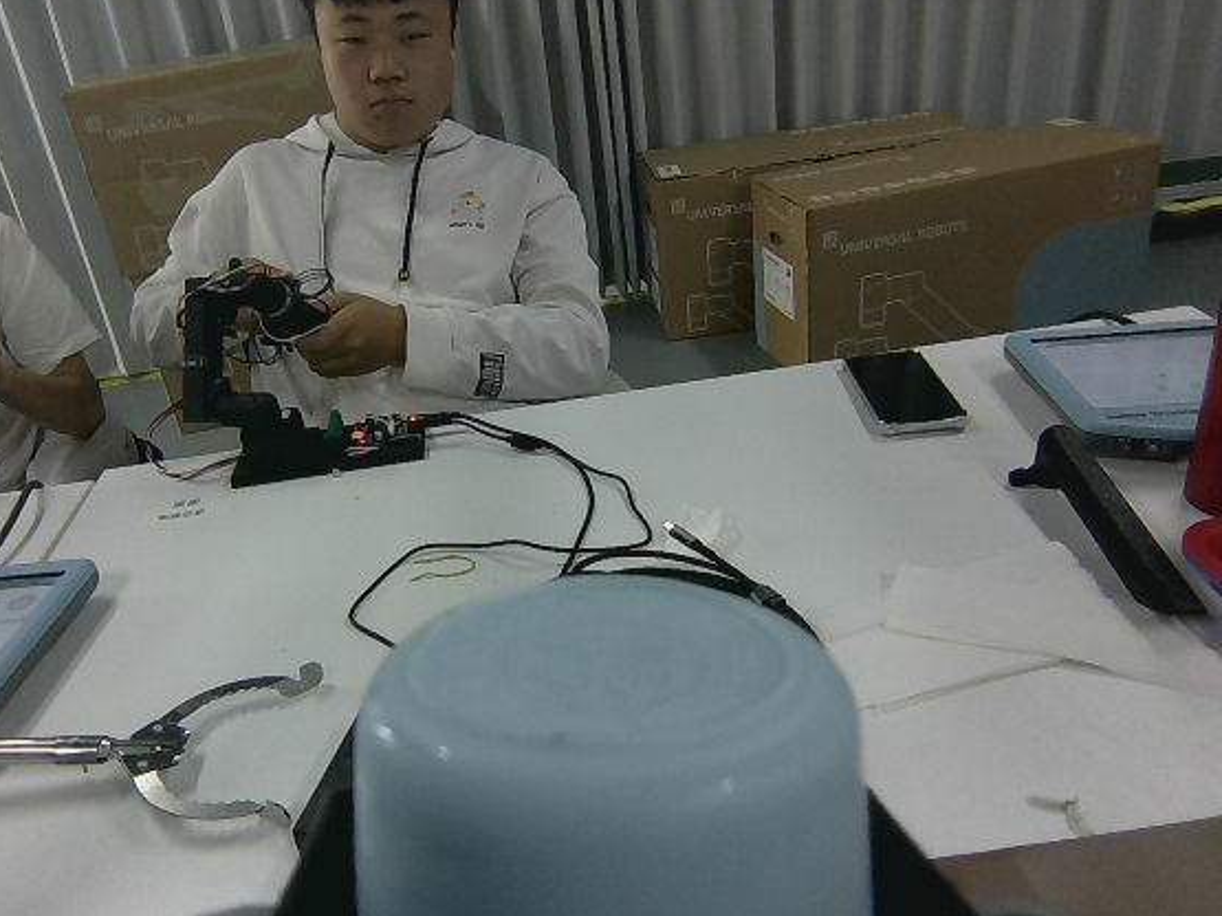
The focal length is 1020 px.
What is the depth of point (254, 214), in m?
1.355
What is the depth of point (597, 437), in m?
1.018
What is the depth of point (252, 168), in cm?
137.0
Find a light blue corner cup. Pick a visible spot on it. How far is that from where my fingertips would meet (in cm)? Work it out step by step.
Where the fingertips would meet: pixel (597, 833), depth ≈ 16.0 cm
Light blue corner cup: pixel (613, 789), depth ≈ 9.3 cm
Forward = object depth - fingertip depth = 9.3 - 16.0 = -6.7 cm
Right of the fingertips ≈ -0.4 cm
Down from the fingertips ≈ -2.8 cm
Total distance = sqrt(forward^2 + right^2 + down^2) = sqrt((-6.7)^2 + (-0.4)^2 + (-2.8)^2) = 7.3 cm
